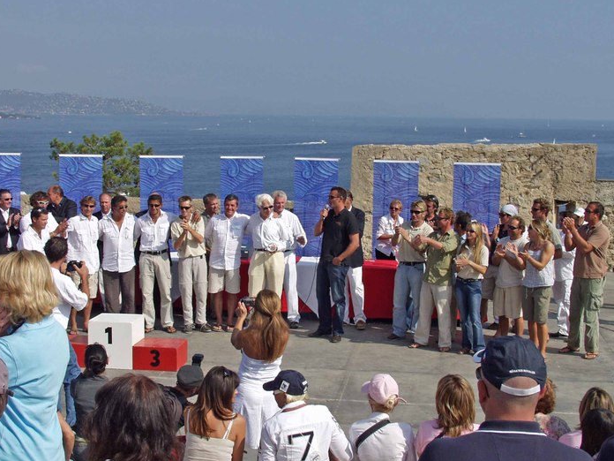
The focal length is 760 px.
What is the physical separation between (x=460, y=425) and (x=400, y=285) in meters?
5.63

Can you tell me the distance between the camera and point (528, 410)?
2.55 m

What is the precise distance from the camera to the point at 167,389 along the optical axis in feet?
17.2

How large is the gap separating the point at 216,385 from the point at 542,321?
5.42 meters

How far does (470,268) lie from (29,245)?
5.20 metres

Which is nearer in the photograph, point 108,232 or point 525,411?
point 525,411

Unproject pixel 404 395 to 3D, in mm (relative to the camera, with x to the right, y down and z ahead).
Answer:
(1006, 1698, 7854)

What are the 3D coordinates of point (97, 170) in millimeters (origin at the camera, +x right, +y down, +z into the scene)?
(-3392, -964, 12220)

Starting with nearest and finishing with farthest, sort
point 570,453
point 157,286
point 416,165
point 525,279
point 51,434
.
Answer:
point 570,453
point 51,434
point 525,279
point 157,286
point 416,165

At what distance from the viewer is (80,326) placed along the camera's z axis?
10367 millimetres

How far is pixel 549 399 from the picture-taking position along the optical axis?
4683 millimetres

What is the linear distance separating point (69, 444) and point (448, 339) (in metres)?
6.04

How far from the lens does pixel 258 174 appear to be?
40.3 feet

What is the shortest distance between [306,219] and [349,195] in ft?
10.1

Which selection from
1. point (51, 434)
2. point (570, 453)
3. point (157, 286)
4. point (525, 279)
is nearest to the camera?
point (570, 453)

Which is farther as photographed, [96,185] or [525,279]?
[96,185]

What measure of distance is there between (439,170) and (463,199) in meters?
2.48

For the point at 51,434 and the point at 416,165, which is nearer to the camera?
the point at 51,434

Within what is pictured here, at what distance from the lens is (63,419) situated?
14.0 ft

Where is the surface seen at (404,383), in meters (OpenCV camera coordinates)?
(1.05, 1.65, 8.18)

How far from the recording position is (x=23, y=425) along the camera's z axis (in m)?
3.61

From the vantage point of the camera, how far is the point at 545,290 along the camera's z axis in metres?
8.79

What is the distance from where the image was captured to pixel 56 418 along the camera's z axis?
12.5 ft
